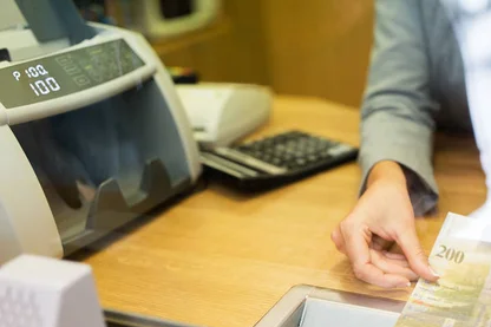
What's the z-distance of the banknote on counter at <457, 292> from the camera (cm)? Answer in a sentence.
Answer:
The depth at the banknote on counter at <457, 292> is 74.7 centimeters.
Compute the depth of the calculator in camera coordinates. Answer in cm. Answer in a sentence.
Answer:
The distance between the camera and the calculator comes out to 103.5 centimeters.
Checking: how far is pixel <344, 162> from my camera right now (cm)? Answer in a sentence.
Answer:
From where the picture was taken, pixel <344, 162> is about 105.4 centimeters away.
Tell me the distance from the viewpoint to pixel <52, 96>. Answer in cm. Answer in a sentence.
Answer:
The distance between the lens and pixel <52, 96> is 81.4 centimeters.
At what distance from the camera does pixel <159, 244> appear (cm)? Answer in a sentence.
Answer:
Measured from the camera, pixel <159, 244> is 87.4 centimeters away.
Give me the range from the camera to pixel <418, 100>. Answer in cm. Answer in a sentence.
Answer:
The distance from the camera to pixel <418, 100> is 104.7 centimeters.
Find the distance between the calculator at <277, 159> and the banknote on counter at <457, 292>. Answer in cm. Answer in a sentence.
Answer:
Measured in 3D, the distance from the calculator at <277, 159> to the banknote on counter at <457, 292> is 36.5 centimeters.
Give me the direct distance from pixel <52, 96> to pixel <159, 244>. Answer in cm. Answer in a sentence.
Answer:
Pixel <52, 96> and pixel <159, 244> are 17.3 centimeters apart.
